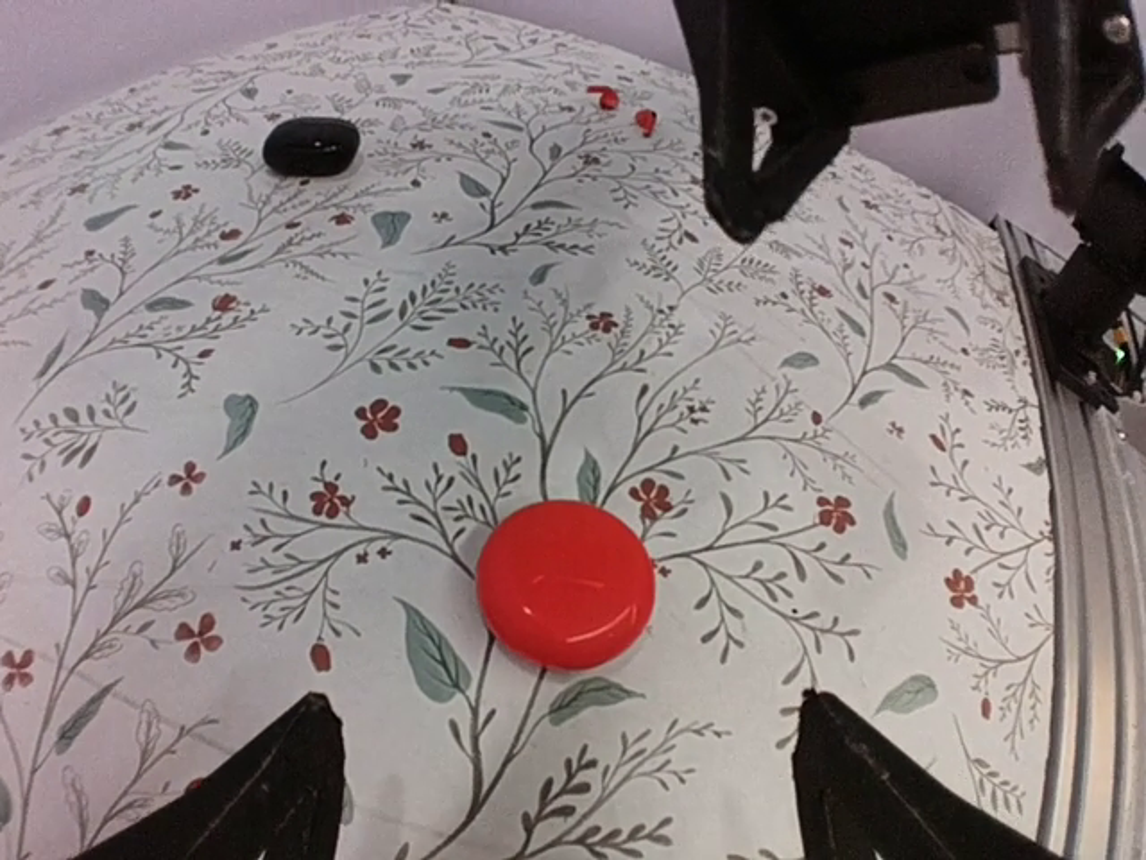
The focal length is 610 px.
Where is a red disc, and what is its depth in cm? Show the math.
Pixel: (566, 581)
Opposite edges: (478, 585), (654, 585)
Span in the image = 654 - 478 = 176 px
True span ~ 4.6 cm
Depth = focal length * true span / span in the image = 610 * 4.6 / 176 = 15.9 cm
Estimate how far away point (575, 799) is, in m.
0.134
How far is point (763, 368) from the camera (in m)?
0.258
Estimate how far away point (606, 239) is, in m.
0.301
